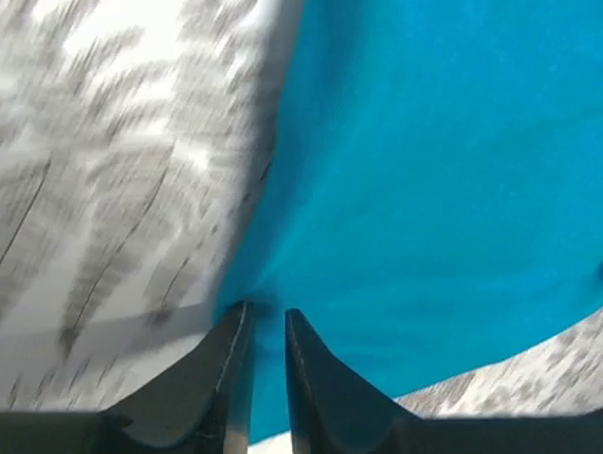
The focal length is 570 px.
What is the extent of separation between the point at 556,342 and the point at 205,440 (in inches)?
11.11

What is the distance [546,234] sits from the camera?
219 millimetres

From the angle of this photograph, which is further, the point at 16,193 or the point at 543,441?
the point at 16,193

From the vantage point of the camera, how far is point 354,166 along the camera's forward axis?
13.8cm

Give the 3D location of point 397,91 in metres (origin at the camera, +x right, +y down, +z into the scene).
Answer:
(0.022, -0.031, 0.133)

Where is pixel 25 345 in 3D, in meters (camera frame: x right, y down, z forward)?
(-0.061, 0.026, 0.120)

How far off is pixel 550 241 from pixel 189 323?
15.0cm

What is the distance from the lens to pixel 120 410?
7.7 cm

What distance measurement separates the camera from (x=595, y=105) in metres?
0.19

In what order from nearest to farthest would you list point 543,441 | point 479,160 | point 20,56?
1. point 543,441
2. point 20,56
3. point 479,160

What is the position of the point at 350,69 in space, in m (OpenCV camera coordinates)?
(0.010, -0.033, 0.121)

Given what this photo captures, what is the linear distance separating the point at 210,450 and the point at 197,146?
6.8cm

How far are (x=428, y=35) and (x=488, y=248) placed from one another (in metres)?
0.09

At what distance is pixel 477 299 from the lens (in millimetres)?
217

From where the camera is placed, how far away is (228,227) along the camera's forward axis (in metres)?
0.14

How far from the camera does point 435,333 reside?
21.3 centimetres

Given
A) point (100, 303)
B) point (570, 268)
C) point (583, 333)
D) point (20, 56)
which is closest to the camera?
point (20, 56)

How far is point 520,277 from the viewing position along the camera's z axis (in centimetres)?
22.6

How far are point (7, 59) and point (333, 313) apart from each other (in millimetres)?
111

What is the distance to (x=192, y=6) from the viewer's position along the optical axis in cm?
10.4

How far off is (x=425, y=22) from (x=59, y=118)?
0.08 m

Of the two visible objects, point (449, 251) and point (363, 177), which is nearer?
point (363, 177)

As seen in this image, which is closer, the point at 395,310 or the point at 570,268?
the point at 395,310
